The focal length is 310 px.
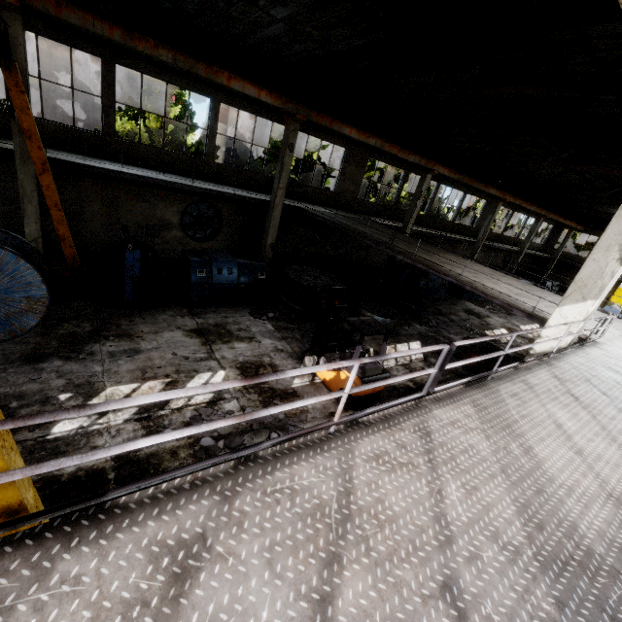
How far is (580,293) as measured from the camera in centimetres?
578

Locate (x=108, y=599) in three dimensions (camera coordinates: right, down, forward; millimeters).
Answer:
(-816, 1160, 1252)

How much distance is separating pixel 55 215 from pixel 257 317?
290 inches

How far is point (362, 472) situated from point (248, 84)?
46.2 feet

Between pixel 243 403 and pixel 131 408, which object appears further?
pixel 243 403

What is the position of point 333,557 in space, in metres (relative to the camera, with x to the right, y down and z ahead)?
(0.12, 1.27, 1.60)

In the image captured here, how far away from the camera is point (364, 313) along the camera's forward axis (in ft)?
46.6

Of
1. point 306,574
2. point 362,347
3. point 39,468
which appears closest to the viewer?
point 39,468

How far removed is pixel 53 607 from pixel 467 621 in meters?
1.80

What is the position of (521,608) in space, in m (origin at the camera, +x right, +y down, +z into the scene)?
(1.09, 1.54, 1.61)

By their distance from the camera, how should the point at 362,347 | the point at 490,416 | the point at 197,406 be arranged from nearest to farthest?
1. the point at 490,416
2. the point at 197,406
3. the point at 362,347

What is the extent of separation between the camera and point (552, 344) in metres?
6.15

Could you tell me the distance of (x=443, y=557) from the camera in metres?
1.75

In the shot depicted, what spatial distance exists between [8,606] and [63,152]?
15.5 metres

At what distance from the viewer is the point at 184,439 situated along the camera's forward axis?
264 inches

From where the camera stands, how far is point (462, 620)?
1.50 m

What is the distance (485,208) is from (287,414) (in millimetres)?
30447

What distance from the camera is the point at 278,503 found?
178 centimetres

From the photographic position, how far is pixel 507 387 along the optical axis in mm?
3812

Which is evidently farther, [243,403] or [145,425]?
[243,403]

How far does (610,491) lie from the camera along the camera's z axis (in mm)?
2596

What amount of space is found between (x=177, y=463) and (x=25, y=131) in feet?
31.7

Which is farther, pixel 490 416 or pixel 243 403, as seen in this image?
pixel 243 403
